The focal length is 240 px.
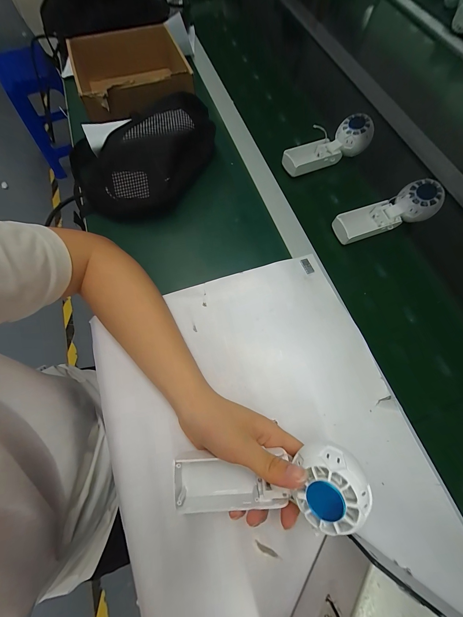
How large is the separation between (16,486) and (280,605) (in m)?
0.275

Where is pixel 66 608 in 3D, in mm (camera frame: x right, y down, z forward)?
(-533, 967, 765)

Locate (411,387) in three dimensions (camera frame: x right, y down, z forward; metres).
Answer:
(0.239, 0.105, 0.316)

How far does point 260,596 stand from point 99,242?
413 millimetres

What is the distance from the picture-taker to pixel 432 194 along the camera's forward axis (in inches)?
14.16

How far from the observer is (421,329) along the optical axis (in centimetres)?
33.9

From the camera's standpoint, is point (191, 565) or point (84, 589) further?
point (84, 589)

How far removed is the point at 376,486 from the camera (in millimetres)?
263

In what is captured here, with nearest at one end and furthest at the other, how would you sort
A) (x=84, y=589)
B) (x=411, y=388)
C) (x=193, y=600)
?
(x=193, y=600), (x=411, y=388), (x=84, y=589)

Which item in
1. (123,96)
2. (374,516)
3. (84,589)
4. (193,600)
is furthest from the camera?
(84,589)

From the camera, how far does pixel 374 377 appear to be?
0.970 ft

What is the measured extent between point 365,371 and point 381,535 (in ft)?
0.539

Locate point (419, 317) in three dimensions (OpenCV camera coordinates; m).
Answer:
(0.275, 0.014, 0.348)

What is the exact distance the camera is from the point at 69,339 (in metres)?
1.100

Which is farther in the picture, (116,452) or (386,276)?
(386,276)

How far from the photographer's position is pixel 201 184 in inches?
16.80

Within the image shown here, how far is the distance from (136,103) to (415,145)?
0.829 meters

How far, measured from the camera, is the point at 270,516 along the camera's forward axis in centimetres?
25.0

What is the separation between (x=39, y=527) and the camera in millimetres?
241

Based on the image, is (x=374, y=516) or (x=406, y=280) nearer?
(x=374, y=516)

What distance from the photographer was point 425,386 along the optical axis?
0.315 m

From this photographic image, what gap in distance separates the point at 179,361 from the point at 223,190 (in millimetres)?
346

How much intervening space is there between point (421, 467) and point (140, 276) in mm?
390
